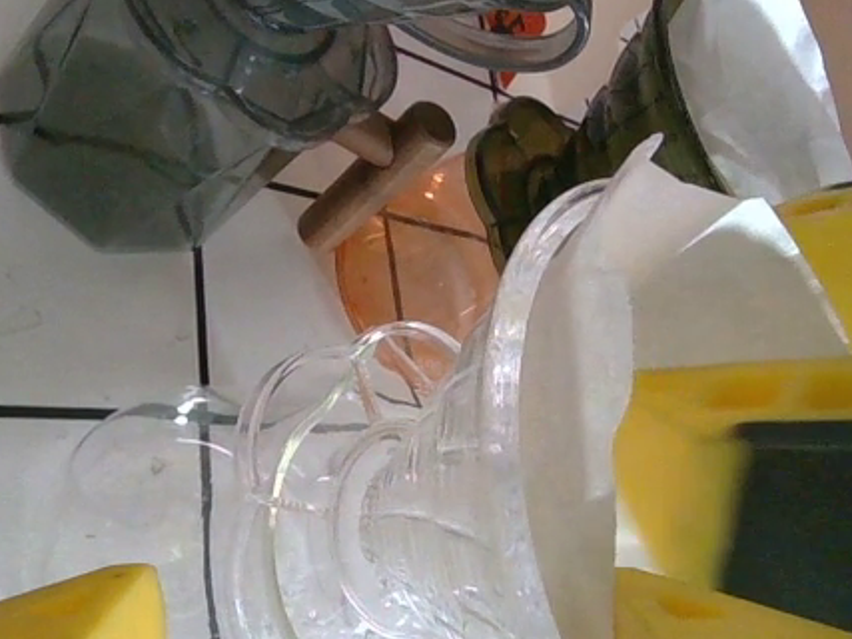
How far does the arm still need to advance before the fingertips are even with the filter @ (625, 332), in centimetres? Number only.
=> 1.4
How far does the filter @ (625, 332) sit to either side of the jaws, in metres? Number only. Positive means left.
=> -0.030
